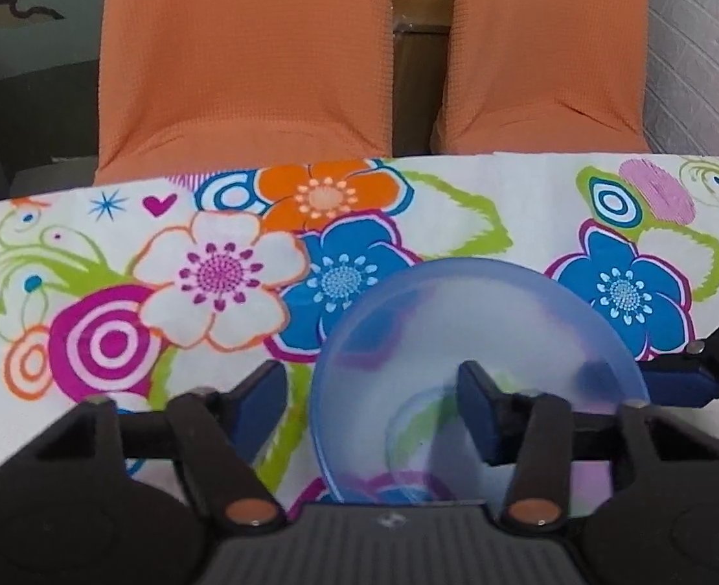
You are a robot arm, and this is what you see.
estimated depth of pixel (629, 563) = 4.5 cm
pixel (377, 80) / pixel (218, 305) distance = 47.5 cm
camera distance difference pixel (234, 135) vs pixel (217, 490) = 53.5 cm
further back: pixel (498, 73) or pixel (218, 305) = pixel (498, 73)
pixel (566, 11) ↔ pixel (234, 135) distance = 53.1 cm
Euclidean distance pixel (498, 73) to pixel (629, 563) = 71.5 cm
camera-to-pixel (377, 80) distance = 56.8 cm
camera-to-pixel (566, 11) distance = 59.9 cm
